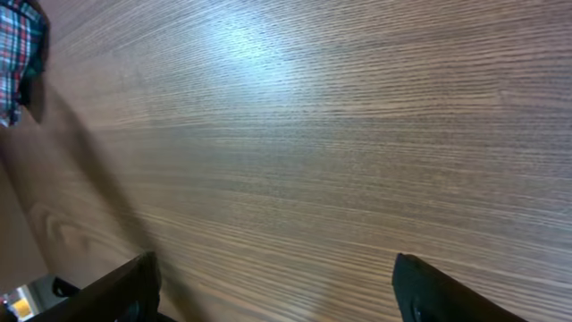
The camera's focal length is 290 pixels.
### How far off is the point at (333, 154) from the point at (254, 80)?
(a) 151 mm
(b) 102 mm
b

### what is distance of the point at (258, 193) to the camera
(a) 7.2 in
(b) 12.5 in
b

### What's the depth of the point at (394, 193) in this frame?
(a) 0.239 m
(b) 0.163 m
a

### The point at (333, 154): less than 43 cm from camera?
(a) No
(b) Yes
b

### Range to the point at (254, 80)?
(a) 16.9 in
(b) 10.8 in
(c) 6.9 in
b

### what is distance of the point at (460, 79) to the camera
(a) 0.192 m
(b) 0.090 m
a

